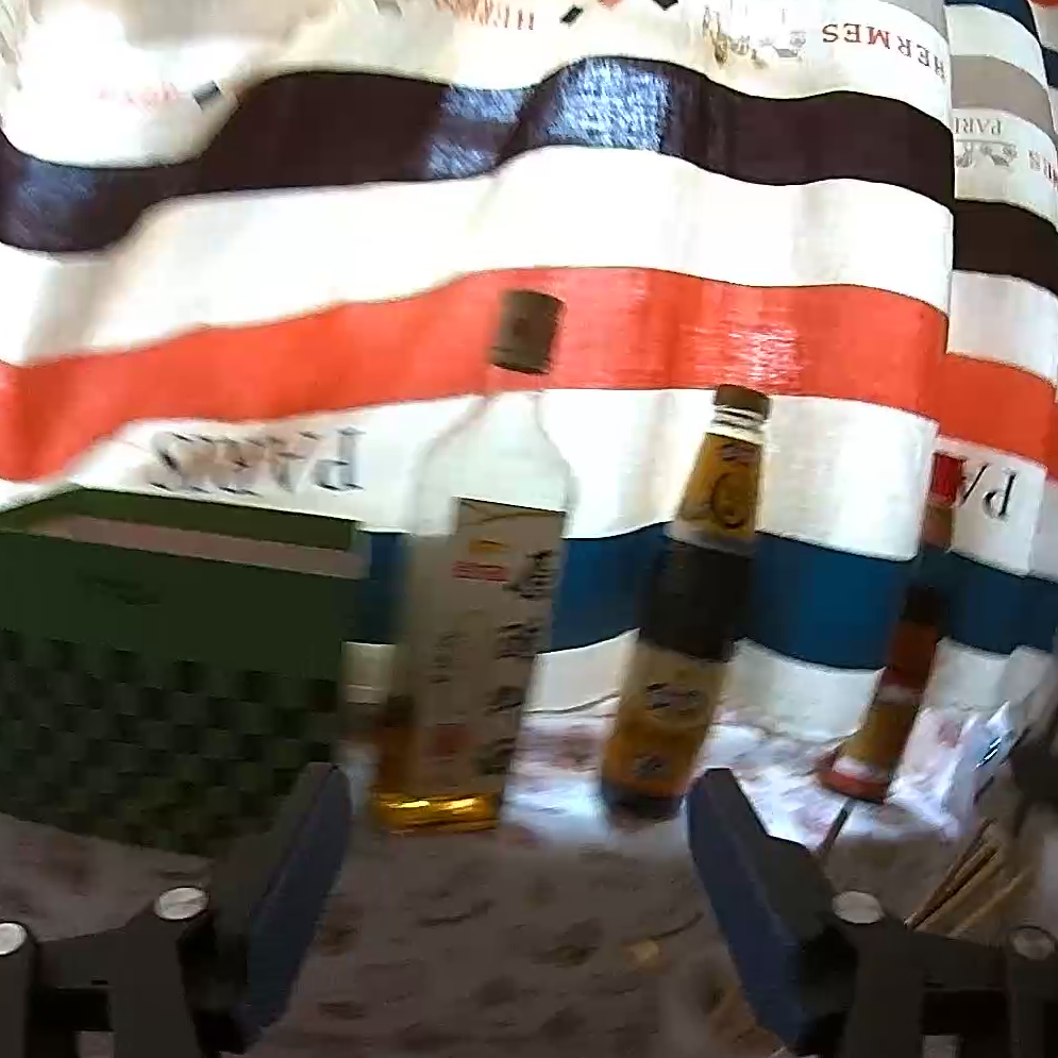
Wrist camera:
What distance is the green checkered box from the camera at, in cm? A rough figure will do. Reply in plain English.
22 cm.
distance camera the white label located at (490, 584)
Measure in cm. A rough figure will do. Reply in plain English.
I'd estimate 28 cm.
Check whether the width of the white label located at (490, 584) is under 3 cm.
Nope
